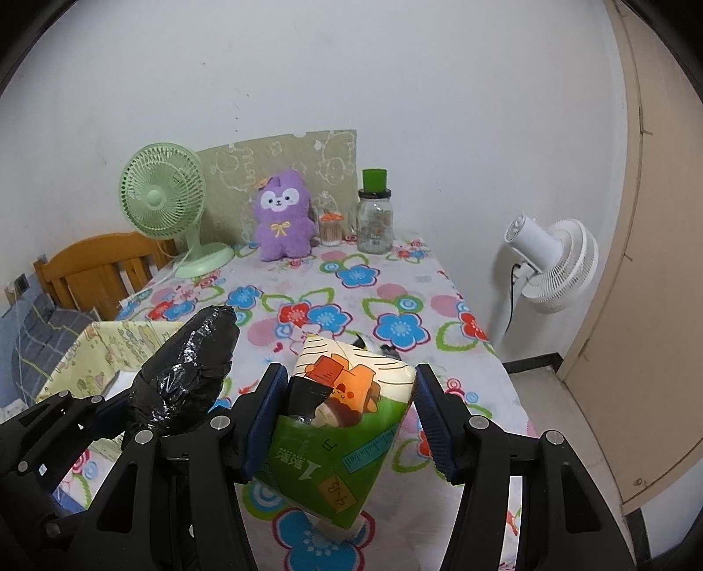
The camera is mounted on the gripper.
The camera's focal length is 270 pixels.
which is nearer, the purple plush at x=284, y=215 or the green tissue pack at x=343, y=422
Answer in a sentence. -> Between the purple plush at x=284, y=215 and the green tissue pack at x=343, y=422, the one that comes first in depth is the green tissue pack.
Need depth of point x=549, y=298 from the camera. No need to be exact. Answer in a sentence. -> Relative to the camera, point x=549, y=298 sits at a depth of 55 cm.
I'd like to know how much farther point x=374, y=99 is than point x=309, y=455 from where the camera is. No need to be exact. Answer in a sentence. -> With point x=309, y=455 set to zero depth, point x=374, y=99 sits at 44 cm.
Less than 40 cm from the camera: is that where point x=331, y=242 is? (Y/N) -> N
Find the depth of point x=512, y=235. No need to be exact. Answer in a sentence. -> Point x=512, y=235 sits 61 cm from the camera.
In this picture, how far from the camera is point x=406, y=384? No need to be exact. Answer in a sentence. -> Point x=406, y=384 lies at roughly 10 cm from the camera.
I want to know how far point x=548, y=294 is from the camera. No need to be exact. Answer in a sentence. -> From the viewpoint of this photo, point x=548, y=294 is 56 cm away.
